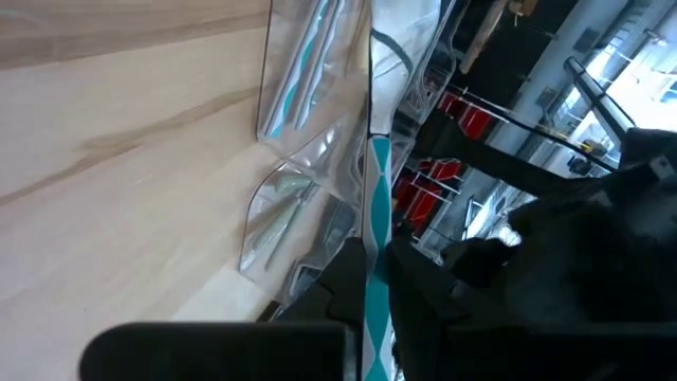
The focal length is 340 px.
How far back from the lens is pixel (354, 268) (metres)?
Answer:
0.082
What's the distance to pixel (222, 102) from the camera position (metres)?
Answer:
0.208
How far is pixel (186, 129) from me, looking through this camera (metres)?
Answer:
0.189
what depth is pixel (120, 292) at
In metres, please.
Answer:
0.204
